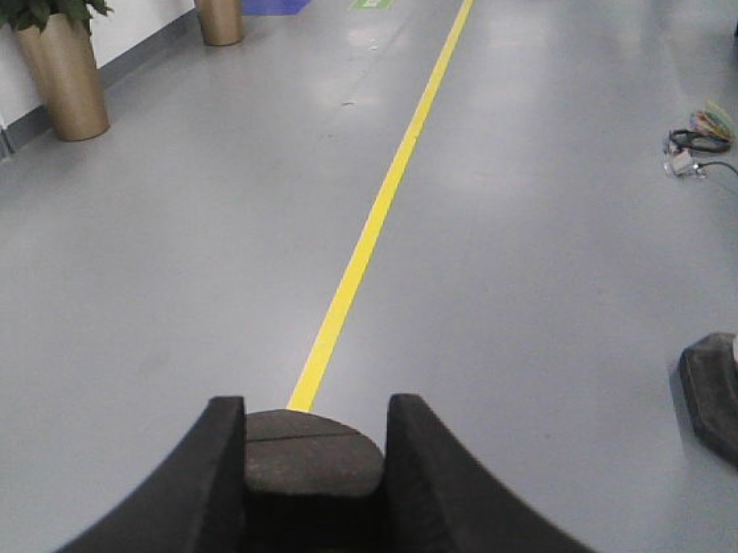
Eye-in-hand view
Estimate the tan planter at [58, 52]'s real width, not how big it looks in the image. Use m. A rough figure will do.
approximately 0.25 m
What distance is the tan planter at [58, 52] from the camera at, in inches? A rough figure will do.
approximately 105 in
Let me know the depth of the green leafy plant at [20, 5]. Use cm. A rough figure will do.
approximately 250 cm
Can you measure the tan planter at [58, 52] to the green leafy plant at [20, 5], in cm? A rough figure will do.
approximately 22 cm
